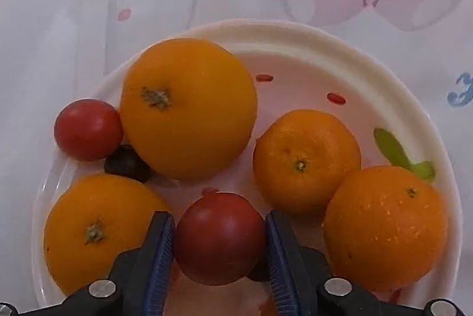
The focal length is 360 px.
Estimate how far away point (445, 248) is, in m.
0.10
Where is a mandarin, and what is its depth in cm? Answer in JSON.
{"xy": [385, 226], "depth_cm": 9.8}
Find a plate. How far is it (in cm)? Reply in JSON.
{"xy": [382, 70], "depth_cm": 13.7}
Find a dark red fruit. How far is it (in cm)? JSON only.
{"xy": [220, 239], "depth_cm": 11.0}
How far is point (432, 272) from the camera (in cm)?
10.5
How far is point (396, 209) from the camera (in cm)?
9.8
